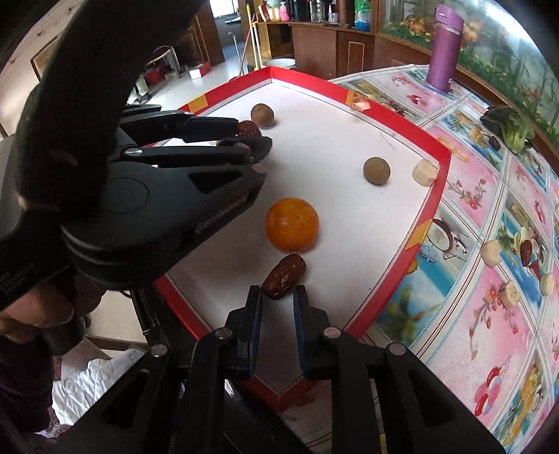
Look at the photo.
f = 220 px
Operator: I'd like the distance from the camera to the orange at [291, 224].
A) 12.2 cm B) 6.6 cm
Robot: A
Operator: Could you estimate how far point [265, 233] is from the camera?
A) 13.5 cm B) 3.8 cm C) 7.1 cm
Robot: A
Operator: Looking at this photo, what's the depth of the dark red date at [249, 128]?
A) 15.0 cm B) 10.1 cm
Robot: A
Operator: I want to know how far point [330, 95] is from the camera.
A) 46.2 cm B) 21.9 cm
Robot: B
Operator: Point [152, 125] is how far from the camera?
A) 10.4 cm B) 29.4 cm C) 6.2 cm D) 17.5 cm
Robot: A
